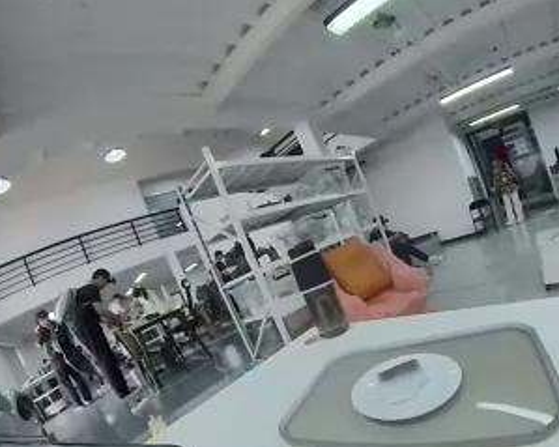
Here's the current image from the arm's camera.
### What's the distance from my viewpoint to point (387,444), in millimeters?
228 millimeters

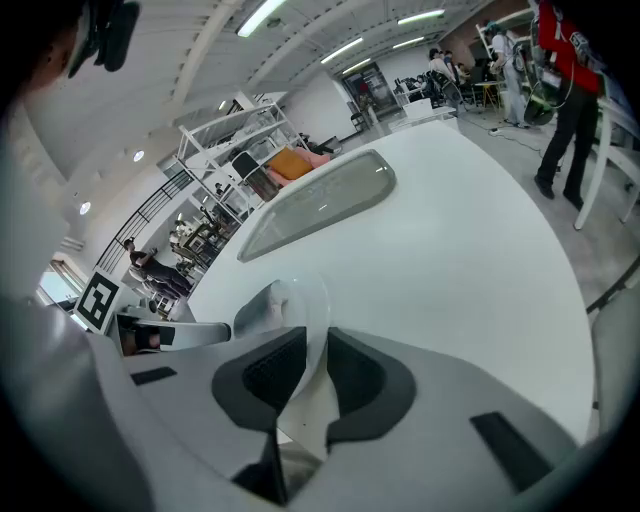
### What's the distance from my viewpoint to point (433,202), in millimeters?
137 millimeters

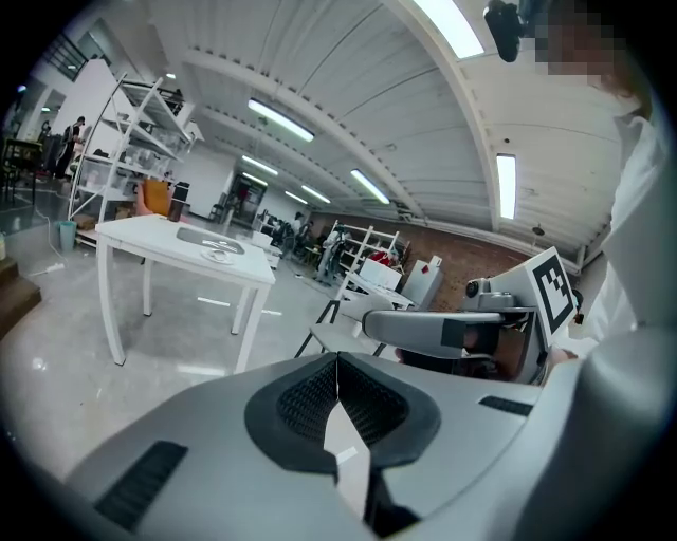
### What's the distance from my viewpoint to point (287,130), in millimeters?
2826 millimeters

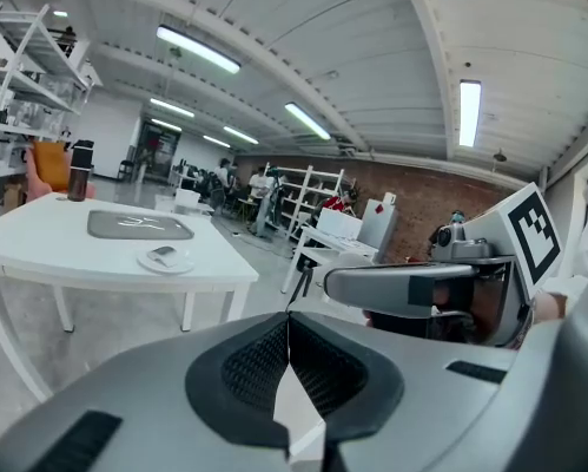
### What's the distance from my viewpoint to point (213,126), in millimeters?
4844 millimeters

